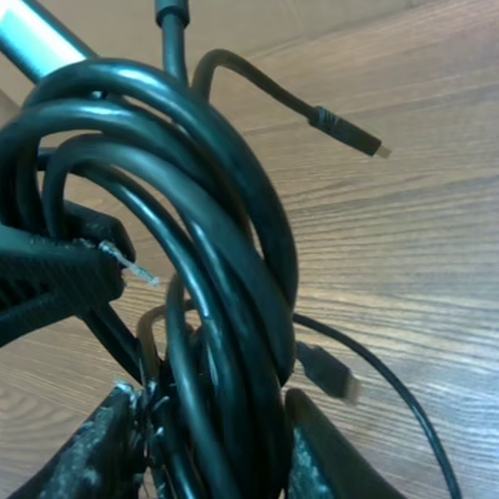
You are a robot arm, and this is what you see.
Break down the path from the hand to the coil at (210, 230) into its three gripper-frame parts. 1 mm to the left, 43 mm up, 6 mm back
